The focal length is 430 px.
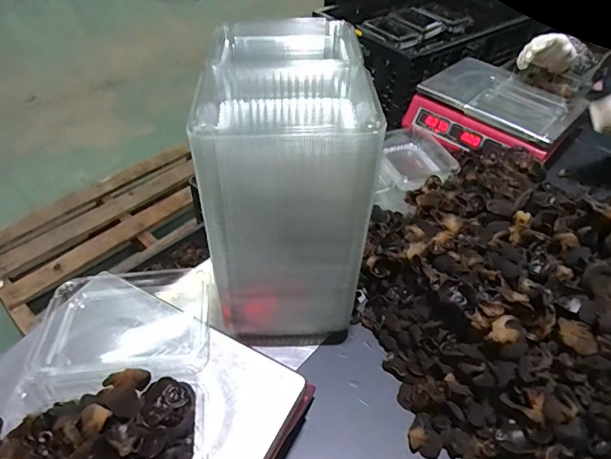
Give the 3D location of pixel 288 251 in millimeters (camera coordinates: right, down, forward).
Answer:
(-19, 25, 466)

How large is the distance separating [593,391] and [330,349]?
30.4 cm

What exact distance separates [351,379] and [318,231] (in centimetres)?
23.6

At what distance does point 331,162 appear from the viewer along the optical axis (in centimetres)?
38.2

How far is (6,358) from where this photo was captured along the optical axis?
44.6 centimetres

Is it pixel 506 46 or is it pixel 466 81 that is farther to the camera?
pixel 506 46

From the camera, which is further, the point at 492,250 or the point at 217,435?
the point at 492,250

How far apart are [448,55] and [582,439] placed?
997mm

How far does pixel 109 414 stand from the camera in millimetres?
367

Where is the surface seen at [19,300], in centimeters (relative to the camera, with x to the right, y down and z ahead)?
(-95.5, 23.8, 142.7)

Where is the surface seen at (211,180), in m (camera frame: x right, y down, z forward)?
(-0.088, -0.046, 0.398)

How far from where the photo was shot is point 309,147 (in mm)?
365

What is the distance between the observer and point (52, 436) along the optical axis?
13.82 inches

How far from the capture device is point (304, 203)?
0.416 meters

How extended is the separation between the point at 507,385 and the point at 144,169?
66.29 inches

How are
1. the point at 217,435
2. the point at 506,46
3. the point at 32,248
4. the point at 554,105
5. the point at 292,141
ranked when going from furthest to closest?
the point at 32,248, the point at 506,46, the point at 554,105, the point at 217,435, the point at 292,141

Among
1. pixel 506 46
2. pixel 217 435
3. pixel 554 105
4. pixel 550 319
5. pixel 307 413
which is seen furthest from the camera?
pixel 506 46

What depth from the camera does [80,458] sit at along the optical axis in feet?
1.102

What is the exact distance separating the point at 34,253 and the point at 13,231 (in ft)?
0.381

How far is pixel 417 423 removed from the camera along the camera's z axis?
51.2 centimetres

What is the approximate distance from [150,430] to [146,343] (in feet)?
0.394

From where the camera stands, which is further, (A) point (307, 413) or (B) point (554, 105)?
(B) point (554, 105)

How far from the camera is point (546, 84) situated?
88.5 cm
